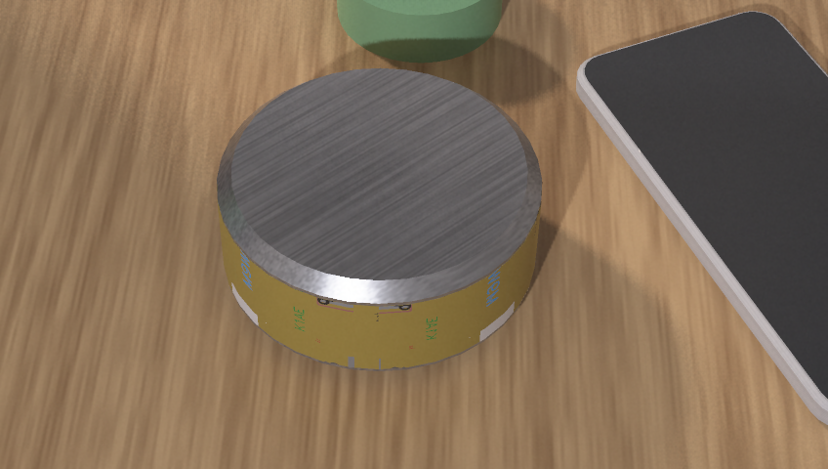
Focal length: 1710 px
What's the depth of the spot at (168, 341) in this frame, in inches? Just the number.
17.7
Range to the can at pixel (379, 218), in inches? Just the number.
17.0
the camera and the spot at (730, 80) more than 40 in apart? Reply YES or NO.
NO.
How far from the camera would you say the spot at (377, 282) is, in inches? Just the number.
16.5
